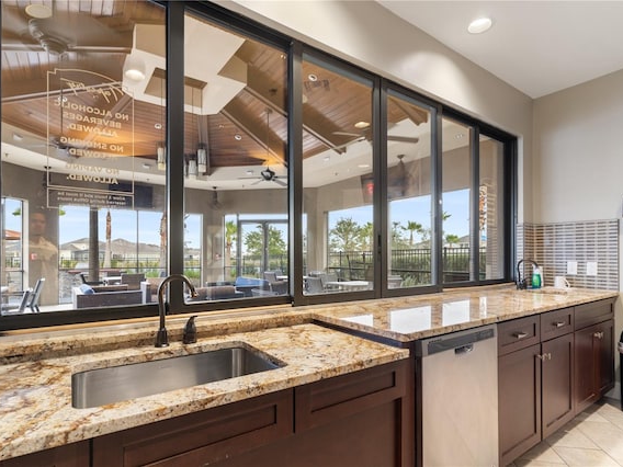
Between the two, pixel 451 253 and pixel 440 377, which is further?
pixel 451 253

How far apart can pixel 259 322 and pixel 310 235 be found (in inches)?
53.2

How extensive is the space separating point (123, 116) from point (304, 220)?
3.46ft

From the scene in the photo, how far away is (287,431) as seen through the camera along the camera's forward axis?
1.13 m

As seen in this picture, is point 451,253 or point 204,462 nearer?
point 204,462

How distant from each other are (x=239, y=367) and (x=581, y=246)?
3.43 m

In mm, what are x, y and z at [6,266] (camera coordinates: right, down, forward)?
(-1199, 132, 1396)

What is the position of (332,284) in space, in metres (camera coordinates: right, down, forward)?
(0.19, 0.46, 3.17)

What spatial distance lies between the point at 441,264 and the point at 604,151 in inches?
76.3

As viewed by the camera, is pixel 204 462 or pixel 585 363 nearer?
pixel 204 462

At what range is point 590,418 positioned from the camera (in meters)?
2.73

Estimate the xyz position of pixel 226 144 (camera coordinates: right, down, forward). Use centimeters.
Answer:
(-124, -130, 518)

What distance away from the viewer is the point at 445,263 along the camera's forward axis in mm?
3224

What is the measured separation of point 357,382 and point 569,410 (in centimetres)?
216

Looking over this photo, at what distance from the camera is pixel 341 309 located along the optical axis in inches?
82.3

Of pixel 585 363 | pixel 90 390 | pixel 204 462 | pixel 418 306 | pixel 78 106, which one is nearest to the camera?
pixel 204 462

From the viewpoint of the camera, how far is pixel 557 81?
3371 millimetres

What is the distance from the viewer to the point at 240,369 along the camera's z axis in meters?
1.57

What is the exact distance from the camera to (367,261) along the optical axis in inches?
103

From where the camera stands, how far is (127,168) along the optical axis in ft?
5.63

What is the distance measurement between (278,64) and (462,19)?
1.31 meters

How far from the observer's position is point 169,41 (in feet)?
5.59

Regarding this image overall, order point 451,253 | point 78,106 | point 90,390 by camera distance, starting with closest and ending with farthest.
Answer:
point 90,390 < point 78,106 < point 451,253
